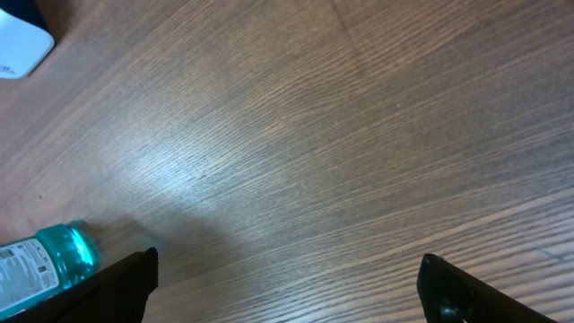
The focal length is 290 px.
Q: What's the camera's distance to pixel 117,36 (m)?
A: 0.297 meters
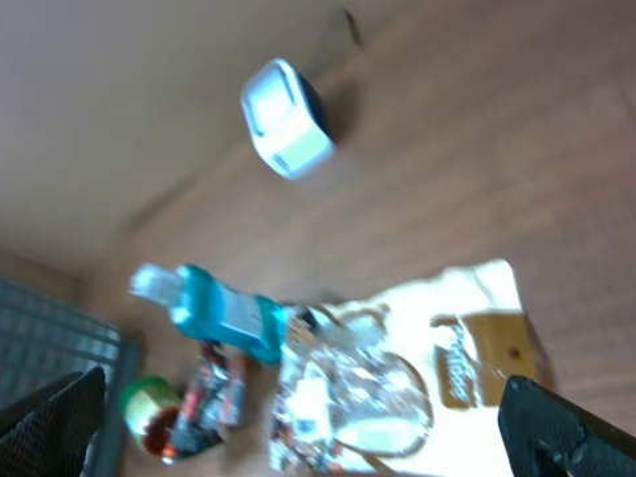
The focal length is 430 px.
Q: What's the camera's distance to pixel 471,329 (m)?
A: 0.322 meters
